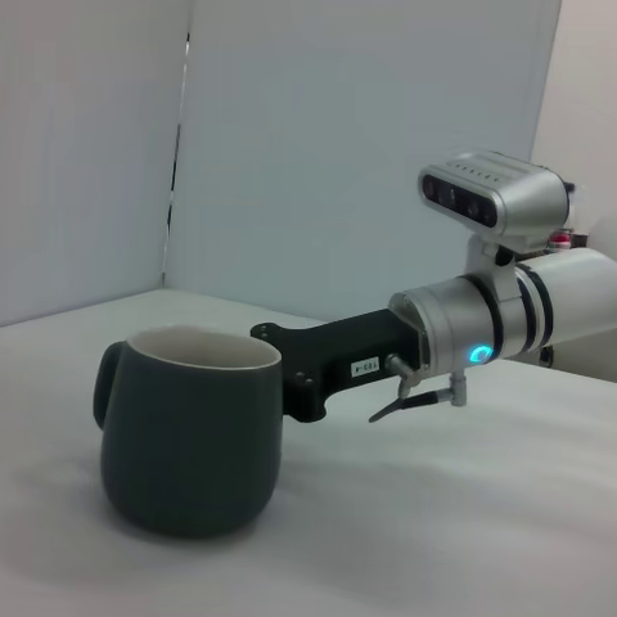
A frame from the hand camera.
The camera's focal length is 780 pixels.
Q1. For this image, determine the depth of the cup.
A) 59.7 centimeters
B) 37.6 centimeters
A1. B)

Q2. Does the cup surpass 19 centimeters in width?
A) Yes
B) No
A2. B)

